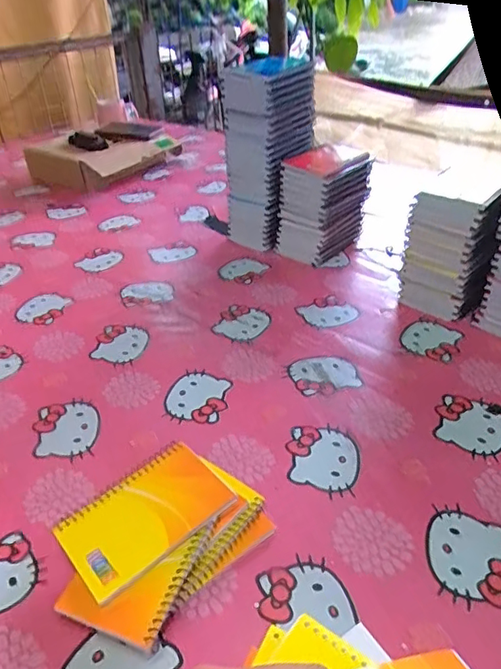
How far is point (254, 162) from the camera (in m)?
0.826
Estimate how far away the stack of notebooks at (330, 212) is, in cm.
86.0
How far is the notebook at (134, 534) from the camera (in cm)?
43.3
